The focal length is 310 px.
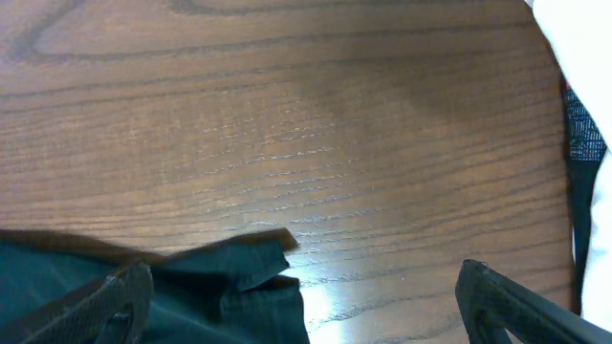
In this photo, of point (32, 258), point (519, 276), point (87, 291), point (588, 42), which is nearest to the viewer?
point (87, 291)

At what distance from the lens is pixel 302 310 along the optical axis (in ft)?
0.668

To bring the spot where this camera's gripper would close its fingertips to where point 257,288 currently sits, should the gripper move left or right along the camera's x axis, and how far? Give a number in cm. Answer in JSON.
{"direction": "left", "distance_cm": 3.0}

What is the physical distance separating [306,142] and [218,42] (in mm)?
89

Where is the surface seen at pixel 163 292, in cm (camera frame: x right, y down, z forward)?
(-10.0, 8.7, 21.9)

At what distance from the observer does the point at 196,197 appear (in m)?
0.214

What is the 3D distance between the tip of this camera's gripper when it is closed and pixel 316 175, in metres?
0.108

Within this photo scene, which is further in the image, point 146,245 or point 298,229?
point 146,245

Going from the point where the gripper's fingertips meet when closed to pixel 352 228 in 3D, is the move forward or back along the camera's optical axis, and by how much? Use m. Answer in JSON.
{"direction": "forward", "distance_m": 0.100}

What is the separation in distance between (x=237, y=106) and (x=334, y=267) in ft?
0.400

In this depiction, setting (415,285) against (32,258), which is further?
(32,258)

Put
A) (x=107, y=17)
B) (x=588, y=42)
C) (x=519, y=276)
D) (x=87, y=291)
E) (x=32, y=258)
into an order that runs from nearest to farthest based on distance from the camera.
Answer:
(x=87, y=291), (x=588, y=42), (x=519, y=276), (x=107, y=17), (x=32, y=258)

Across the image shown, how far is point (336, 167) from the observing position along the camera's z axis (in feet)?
0.640

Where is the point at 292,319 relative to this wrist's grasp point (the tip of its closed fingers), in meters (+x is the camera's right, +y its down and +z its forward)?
(-0.007, 0.064, 0.110)

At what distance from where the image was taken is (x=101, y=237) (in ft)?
0.755

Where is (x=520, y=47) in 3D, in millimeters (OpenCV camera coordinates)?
(122, -69, 172)

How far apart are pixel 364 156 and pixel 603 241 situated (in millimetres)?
126

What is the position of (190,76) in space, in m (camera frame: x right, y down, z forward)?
(-0.076, -0.064, 0.210)

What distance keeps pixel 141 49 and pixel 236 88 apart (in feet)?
0.253

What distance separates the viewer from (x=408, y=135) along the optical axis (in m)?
0.186

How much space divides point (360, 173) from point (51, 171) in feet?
0.763

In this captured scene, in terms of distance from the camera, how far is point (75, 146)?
0.230 m

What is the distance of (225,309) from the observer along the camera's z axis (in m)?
0.213

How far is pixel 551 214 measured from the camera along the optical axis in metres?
0.173

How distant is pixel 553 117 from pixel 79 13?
31.7 centimetres

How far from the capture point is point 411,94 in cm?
18.4
